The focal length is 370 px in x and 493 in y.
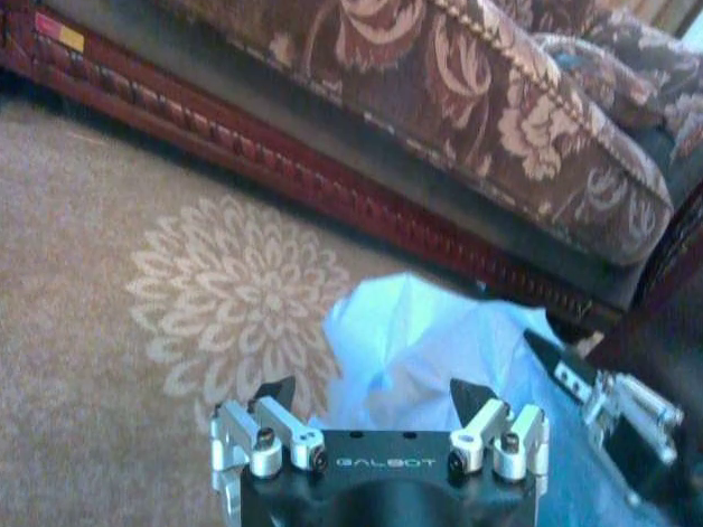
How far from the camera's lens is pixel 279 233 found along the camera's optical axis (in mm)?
779

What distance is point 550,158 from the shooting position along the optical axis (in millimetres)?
718

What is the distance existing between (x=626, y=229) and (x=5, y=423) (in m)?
1.144

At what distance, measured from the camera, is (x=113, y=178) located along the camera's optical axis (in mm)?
629

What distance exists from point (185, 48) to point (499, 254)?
787mm

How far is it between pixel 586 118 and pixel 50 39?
926 mm

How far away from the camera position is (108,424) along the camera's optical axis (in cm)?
40.9

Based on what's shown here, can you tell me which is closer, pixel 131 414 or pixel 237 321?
pixel 131 414

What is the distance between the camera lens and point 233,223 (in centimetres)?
72.1

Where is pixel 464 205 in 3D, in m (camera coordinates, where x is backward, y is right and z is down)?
(-0.843, 0.261, -0.101)

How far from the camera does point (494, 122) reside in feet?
2.135

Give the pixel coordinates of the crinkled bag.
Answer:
(424, 338)

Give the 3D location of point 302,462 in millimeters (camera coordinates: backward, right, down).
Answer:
(-125, -17, 52)

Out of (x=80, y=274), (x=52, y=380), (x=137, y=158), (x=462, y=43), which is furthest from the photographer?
(x=137, y=158)

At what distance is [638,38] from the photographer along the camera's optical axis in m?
1.235

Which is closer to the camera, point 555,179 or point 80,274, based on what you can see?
point 80,274

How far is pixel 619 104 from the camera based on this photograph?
3.092 ft

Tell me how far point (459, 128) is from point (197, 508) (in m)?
0.576
